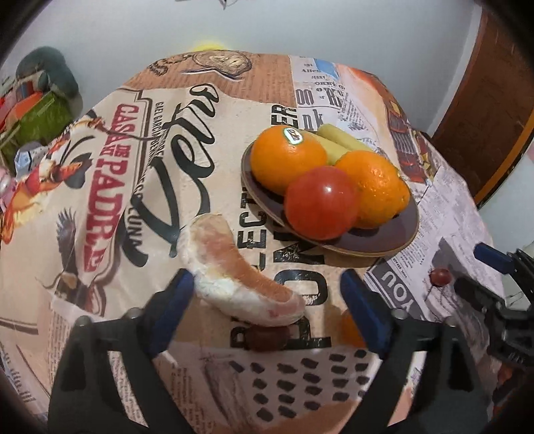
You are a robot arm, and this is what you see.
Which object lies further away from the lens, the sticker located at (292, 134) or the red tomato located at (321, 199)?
the sticker

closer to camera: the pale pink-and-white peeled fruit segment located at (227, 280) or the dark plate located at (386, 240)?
the pale pink-and-white peeled fruit segment

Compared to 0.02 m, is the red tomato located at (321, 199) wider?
yep

